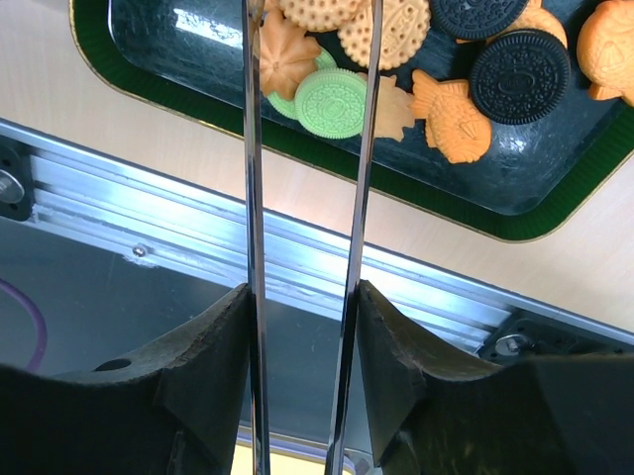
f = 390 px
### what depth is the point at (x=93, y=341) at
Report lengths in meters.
0.403 meters.

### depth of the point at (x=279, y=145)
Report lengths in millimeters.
238 millimeters.

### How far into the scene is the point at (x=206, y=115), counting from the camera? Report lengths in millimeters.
232 millimeters.

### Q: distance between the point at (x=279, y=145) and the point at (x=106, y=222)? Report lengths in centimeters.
16.6 centimeters.

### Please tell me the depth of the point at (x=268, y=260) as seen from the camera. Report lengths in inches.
12.6 inches.

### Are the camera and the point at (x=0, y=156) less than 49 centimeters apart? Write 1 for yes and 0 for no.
1

